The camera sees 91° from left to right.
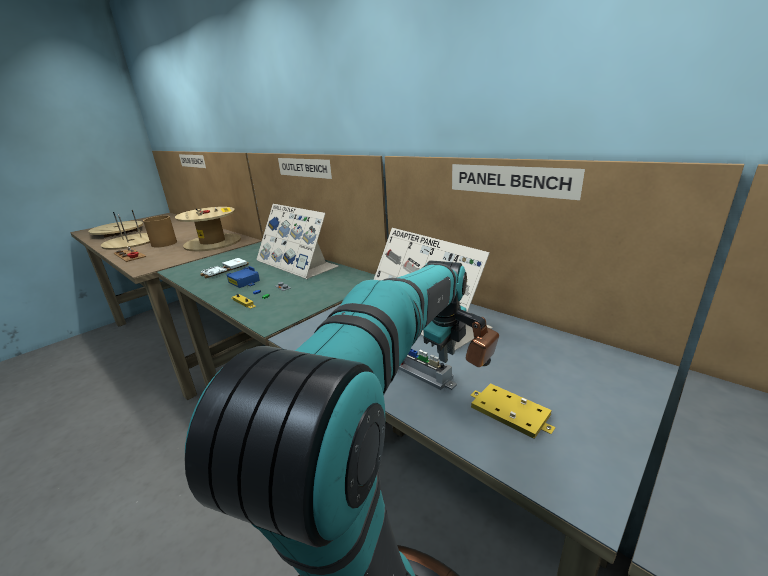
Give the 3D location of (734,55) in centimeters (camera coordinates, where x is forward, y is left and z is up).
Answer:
(73.7, -69.0, 45.7)

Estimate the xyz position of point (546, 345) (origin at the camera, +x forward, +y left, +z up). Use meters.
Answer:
(1.090, -0.473, -0.167)

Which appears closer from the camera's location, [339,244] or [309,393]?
[309,393]

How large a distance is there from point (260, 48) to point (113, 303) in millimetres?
2394

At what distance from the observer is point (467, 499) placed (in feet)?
4.996

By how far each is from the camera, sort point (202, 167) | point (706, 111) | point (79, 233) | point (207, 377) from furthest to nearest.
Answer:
1. point (79, 233)
2. point (202, 167)
3. point (207, 377)
4. point (706, 111)

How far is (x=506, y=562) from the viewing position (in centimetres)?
130.2

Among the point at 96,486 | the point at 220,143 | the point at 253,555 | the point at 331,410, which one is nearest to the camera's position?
the point at 331,410

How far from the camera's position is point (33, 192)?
102.35 inches

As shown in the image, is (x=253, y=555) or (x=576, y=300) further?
(x=253, y=555)

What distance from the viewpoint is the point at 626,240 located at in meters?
0.954

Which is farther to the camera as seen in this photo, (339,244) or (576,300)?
(339,244)

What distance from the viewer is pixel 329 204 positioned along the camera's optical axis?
1714 millimetres

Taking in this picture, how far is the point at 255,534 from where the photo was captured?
4.729ft

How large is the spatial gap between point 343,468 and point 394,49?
53.41 inches

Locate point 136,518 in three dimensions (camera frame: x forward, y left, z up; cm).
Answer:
(152.9, 101.0, -94.1)

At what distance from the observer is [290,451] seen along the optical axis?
8.50 inches

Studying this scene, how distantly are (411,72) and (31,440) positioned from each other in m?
2.558

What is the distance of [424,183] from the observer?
1318mm

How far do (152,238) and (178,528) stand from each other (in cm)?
156.2

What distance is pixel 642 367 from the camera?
975 millimetres

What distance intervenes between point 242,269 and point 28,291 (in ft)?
6.820

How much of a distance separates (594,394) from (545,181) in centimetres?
57.1
